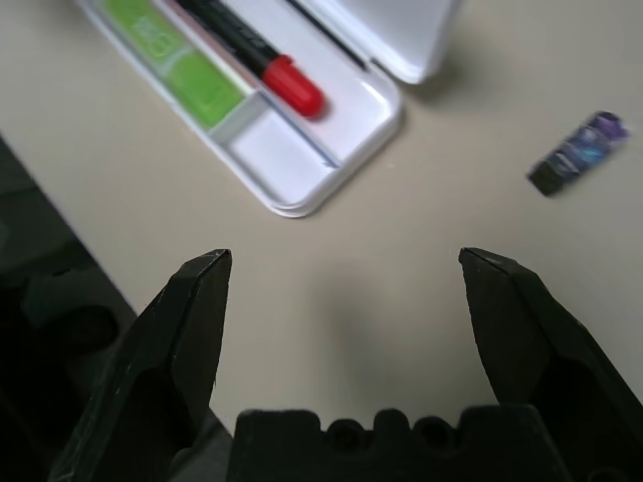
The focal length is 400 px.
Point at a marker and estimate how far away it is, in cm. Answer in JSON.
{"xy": [271, 65], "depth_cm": 20.0}
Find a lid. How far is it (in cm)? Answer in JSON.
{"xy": [403, 34], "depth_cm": 17.0}
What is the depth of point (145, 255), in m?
0.210
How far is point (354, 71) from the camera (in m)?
0.204
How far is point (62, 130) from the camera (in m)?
0.228
